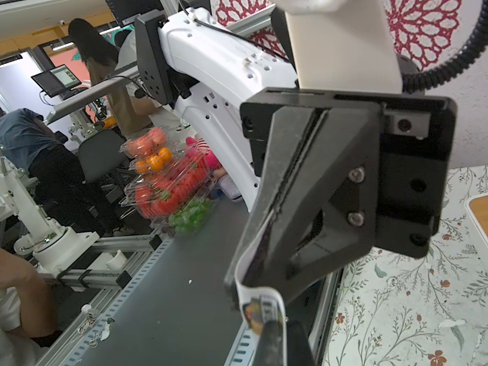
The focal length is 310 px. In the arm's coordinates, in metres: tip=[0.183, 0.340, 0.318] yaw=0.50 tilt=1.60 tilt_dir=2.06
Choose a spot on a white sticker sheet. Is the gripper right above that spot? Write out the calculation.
White sticker sheet: at (260, 307)
Where the gripper would land: (285, 341)
Gap right in the picture ≈ -0.003 m
Gap up in the picture ≈ 0.001 m
Picture right, in the arm's axes = (cos(yaw), sin(yaw)) = (cos(0.50), sin(0.50)) = (0.878, 0.479)
Picture up, in the arm's axes = (-sin(yaw), cos(yaw)) = (-0.479, 0.878)
Move = gap right * picture right + gap up * picture up = -0.003 * (0.878, 0.479) + 0.001 * (-0.479, 0.878) = (-0.003, -0.001) m
Goal = tip + move = (0.183, 0.340) + (-0.003, -0.001) = (0.180, 0.339) m
Length of the move = sqrt((-0.003)^2 + (-0.001)^2) = 0.003 m
Lined up (within 0.02 m)? 0.003 < 0.02, so yes
